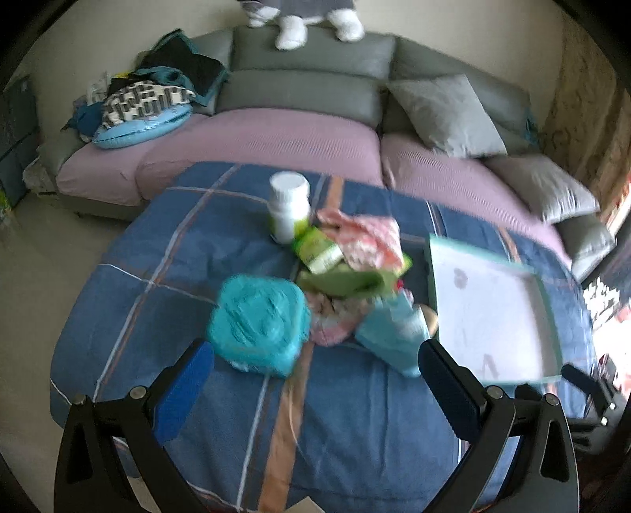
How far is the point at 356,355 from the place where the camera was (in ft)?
0.859

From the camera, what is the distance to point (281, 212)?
1.031 feet

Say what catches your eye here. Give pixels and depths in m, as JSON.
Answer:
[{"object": "light-blue cloth", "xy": [390, 336], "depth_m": 0.210}, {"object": "white bottle", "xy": [288, 205], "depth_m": 0.307}, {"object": "green pouch", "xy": [346, 280], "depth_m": 0.255}, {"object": "pink crumpled cloth", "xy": [331, 324], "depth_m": 0.251}, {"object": "hard teal case", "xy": [260, 320], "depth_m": 0.193}]

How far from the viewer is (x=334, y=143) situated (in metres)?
0.637

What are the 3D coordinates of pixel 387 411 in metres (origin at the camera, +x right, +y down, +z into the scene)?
(0.079, 0.150, 0.221)

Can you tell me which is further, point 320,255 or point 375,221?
point 375,221

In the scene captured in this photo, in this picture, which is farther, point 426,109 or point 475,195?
point 426,109

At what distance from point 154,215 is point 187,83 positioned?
82.7 cm

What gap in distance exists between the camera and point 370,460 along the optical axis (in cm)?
18.5

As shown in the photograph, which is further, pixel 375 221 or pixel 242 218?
pixel 242 218

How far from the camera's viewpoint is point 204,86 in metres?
0.775

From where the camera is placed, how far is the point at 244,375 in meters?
0.236

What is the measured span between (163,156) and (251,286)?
0.675m

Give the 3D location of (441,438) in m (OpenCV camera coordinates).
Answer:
(0.144, 0.189, 0.198)

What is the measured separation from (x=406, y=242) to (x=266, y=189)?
27.6 centimetres

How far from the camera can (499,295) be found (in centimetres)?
33.2

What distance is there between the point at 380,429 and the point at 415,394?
0.059 metres

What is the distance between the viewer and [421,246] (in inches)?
15.17
